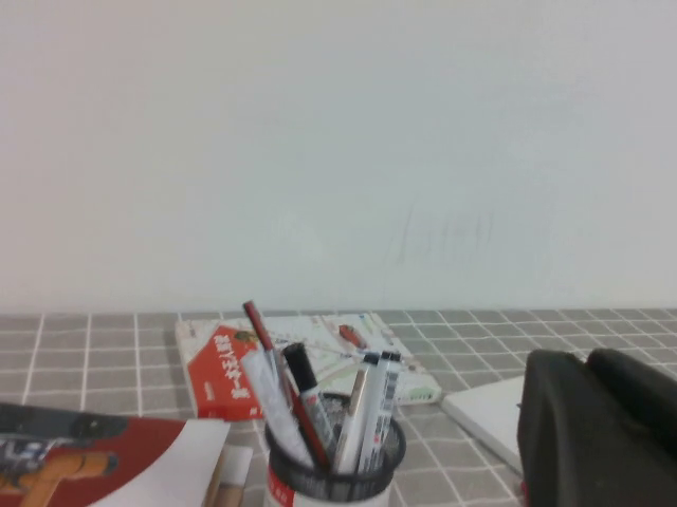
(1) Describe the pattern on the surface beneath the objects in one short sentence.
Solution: It has a grid of pale lines on a grey-brown background.
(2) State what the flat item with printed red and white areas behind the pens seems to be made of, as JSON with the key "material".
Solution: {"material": "paper"}
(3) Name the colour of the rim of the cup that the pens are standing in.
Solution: Black
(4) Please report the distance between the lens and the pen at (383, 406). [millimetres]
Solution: 421 millimetres
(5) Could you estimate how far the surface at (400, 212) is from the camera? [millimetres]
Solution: 793 millimetres
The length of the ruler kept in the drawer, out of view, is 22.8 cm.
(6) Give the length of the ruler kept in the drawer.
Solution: 22.8 cm
